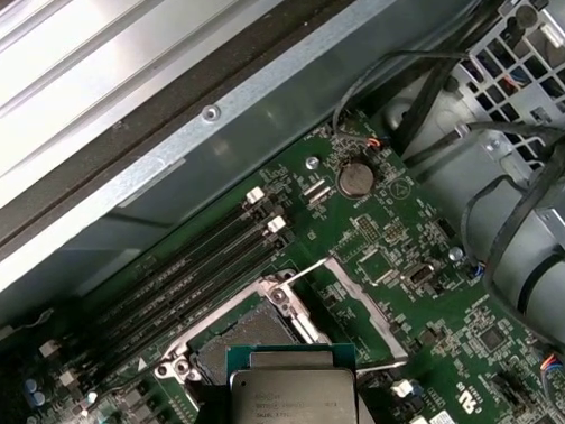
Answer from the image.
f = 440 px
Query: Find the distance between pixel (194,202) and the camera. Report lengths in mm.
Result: 249mm or so.
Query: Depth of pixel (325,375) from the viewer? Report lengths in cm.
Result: Depth: 14.1cm.
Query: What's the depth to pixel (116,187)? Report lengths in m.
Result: 0.120m.
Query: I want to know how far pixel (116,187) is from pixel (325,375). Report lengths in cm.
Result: That's roughly 8.6cm.
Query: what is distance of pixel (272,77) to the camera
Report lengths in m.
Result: 0.122m, roughly.
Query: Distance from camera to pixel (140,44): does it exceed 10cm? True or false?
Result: true
